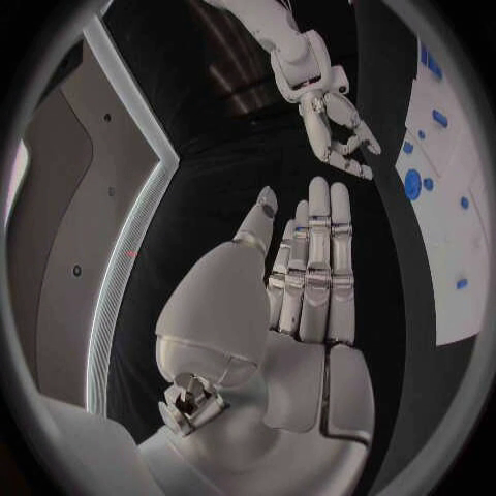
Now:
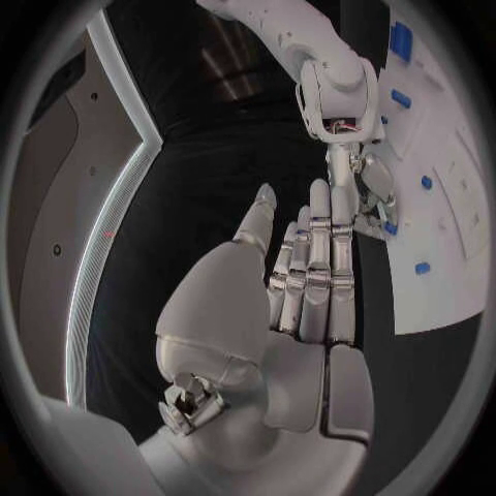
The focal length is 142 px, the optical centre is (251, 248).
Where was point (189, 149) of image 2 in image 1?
[206, 165]
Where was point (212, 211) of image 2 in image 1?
[232, 228]
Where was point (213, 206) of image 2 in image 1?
[233, 223]
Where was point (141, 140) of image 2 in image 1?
[157, 159]
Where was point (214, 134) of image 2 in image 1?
[229, 149]
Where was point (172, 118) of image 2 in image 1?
[186, 136]
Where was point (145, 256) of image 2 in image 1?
[166, 275]
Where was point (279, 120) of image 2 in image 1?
[294, 129]
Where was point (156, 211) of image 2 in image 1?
[176, 229]
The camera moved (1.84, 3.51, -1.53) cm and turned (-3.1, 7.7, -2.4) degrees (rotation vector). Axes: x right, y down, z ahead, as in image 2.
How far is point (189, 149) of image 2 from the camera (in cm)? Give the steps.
Match in image 1: (206, 165)
Lens distortion: too large to triangulate
Depth ≈ 118.5 cm
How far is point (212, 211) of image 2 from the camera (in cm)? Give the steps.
Match in image 1: (232, 228)
Lens distortion: too large to triangulate
Depth ≈ 86.4 cm
